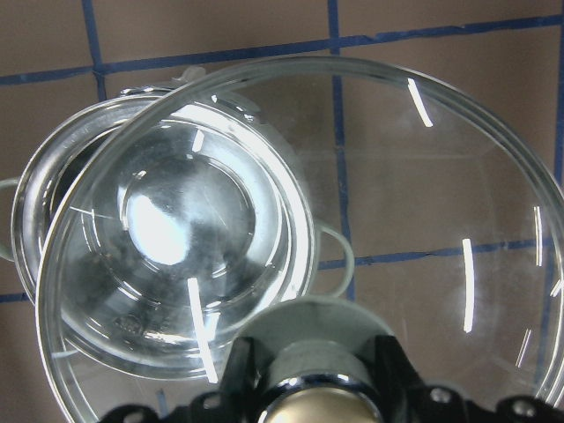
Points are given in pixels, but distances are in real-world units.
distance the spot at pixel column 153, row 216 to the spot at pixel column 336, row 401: 25.5 cm
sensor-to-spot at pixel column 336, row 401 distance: 11.9 cm
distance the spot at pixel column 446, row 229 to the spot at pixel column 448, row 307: 9.5 cm
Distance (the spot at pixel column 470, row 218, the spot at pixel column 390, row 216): 8.7 cm
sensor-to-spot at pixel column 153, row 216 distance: 33.7 cm
